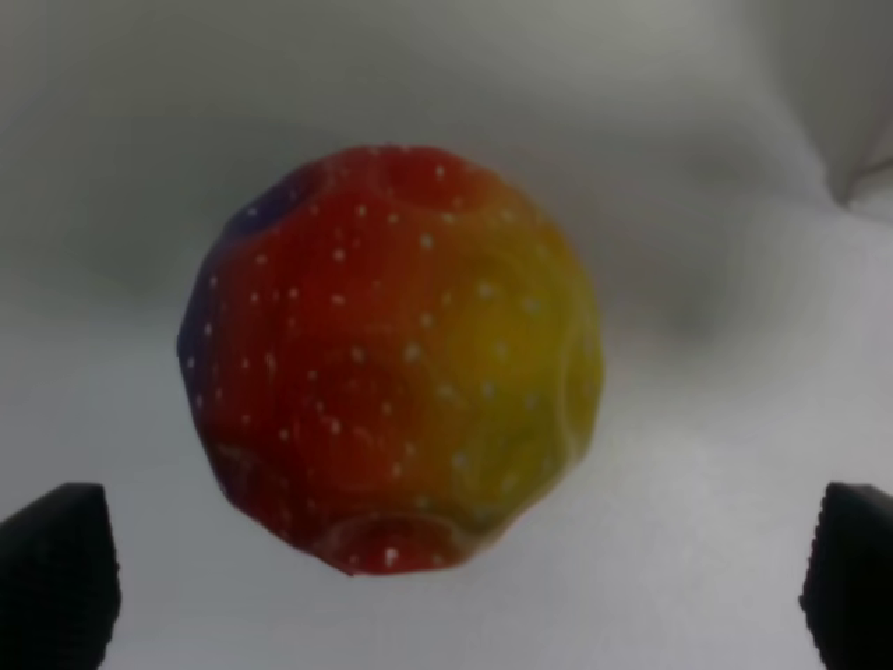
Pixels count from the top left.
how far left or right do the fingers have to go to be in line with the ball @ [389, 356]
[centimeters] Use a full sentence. Relative to the jaws, the side-to-side position of the ball @ [389, 356] is 1.0cm to the left.
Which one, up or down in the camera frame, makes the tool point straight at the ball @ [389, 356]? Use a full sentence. In the camera picture, the jaws need to travel toward the ball @ [389, 356] by going up.
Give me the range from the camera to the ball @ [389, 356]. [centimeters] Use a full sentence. Relative to the camera, the ball @ [389, 356] sits at a depth of 10.5cm.
